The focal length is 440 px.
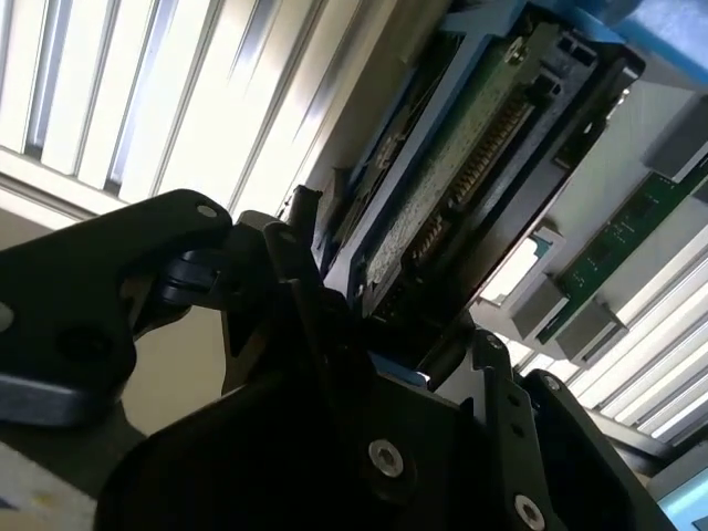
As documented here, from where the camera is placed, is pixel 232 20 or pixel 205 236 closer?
pixel 205 236

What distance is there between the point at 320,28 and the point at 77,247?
6.29 inches

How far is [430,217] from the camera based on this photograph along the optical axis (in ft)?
0.281

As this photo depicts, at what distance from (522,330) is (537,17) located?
0.682 feet

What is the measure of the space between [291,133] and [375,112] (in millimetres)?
44

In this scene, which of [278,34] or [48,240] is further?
[278,34]

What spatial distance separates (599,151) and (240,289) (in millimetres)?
197

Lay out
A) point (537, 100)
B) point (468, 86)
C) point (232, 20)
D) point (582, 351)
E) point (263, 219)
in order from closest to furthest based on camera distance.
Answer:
point (537, 100) < point (468, 86) < point (263, 219) < point (232, 20) < point (582, 351)

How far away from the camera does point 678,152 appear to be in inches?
8.02

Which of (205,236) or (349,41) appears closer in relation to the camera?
(205,236)

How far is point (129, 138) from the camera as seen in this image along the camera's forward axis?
224mm

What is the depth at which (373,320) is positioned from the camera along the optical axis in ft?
0.319

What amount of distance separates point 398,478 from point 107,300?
5.4cm

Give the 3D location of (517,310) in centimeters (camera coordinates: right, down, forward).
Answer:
(9.9, 2.8, 26.3)

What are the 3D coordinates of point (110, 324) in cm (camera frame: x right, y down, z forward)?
(-3.7, 1.0, 6.7)

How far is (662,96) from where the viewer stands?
20.5 cm

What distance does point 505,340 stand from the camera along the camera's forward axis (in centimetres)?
28.8

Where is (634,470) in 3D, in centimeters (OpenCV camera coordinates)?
(23.3, 17.2, 35.8)

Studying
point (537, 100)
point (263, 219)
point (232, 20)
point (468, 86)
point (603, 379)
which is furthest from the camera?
point (603, 379)

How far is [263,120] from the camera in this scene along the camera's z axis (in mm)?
217

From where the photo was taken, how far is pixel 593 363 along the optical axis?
259mm

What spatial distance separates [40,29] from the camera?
0.198m

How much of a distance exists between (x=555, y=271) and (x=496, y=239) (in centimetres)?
19.3
